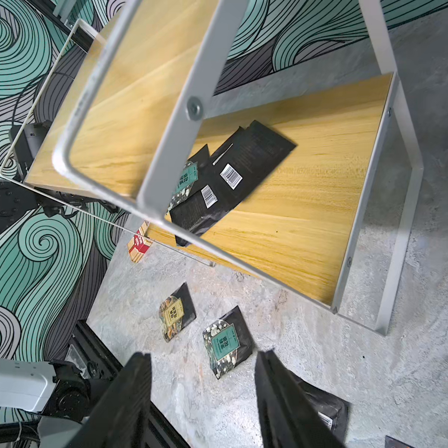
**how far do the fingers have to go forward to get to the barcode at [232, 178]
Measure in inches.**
9

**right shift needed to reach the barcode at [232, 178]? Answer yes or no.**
yes

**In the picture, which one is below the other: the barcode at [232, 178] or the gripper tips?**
the gripper tips

